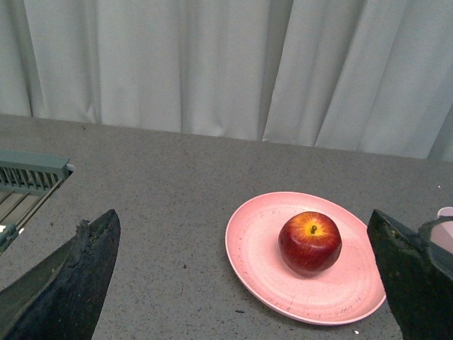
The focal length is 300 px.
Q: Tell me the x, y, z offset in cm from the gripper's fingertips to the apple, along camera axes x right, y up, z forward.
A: [11.1, -7.5, 27.6]
